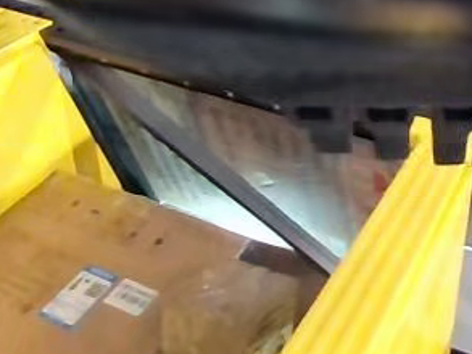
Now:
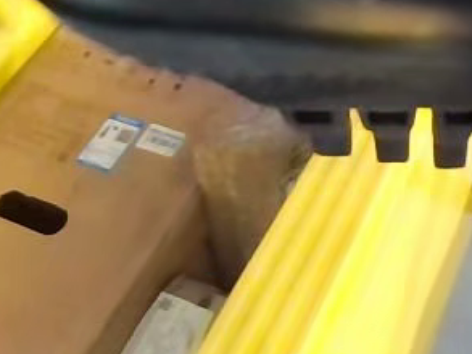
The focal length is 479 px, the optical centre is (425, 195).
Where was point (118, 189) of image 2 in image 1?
[76, 347]
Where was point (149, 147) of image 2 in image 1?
[117, 303]
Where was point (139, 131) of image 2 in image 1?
[111, 285]
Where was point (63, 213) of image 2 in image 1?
out of view
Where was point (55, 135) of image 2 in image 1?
[24, 285]
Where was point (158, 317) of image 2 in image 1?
out of view
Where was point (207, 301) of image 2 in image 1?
out of view
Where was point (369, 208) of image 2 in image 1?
out of view
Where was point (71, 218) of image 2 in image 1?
out of view
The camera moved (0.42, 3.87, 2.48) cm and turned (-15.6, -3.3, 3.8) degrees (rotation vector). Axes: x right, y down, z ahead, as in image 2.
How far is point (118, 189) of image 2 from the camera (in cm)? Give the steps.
In image 1: (76, 347)
Lens distortion: small
With the camera's turn undone = (76, 347) rotated by (15.6, 3.3, -3.8) degrees = (138, 228)
Disparity in y = 228 - 189 = 39 px
Pixels from centre = 228 - 195 = 33 px
Depth = (focal length × move down - pixels from centre × move ahead) / disparity = (479 × 3.87 - 33 × 2.48) / 39 = (1853.73 - 81.84) / 39 = 1771.89 / 39 = 45.4 cm
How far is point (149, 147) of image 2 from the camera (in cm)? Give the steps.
In image 1: (117, 303)
Lens distortion: small
With the camera's turn undone = (117, 303) rotated by (15.6, 3.3, -3.8) degrees = (166, 187)
Disparity in y = 187 - 147 = 40 px
Pixels from centre = 187 - 195 = -8 px
Depth = (focal length × move down - pixels from centre × move ahead) / disparity = (479 × 3.87 - (-8) × 2.48) / 40 = (1853.73 - (-19.84)) / 40 = 1873.57 / 40 = 46.8 cm
